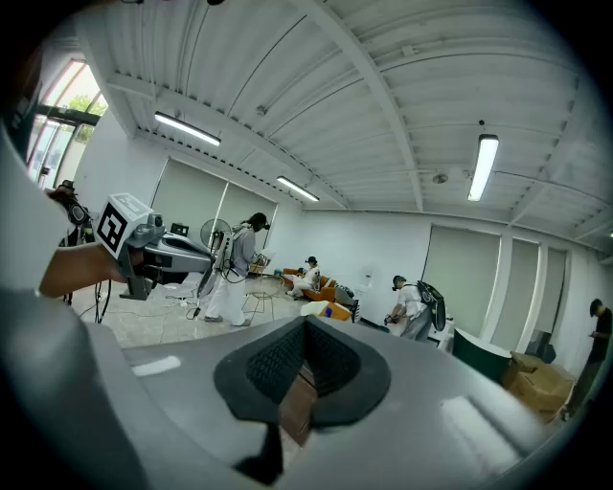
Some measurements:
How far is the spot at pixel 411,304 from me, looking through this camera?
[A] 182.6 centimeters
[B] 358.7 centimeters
[A] 182.6 centimeters

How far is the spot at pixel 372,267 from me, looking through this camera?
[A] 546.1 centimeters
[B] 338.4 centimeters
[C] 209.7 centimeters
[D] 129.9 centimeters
[B] 338.4 centimeters

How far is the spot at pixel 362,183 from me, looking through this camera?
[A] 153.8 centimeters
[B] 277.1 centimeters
[B] 277.1 centimeters

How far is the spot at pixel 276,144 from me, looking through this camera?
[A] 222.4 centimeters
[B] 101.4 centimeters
[A] 222.4 centimeters

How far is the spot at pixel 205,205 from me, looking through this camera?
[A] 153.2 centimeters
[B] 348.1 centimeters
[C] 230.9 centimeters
[B] 348.1 centimeters

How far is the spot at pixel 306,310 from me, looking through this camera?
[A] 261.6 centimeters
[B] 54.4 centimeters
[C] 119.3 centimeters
[A] 261.6 centimeters

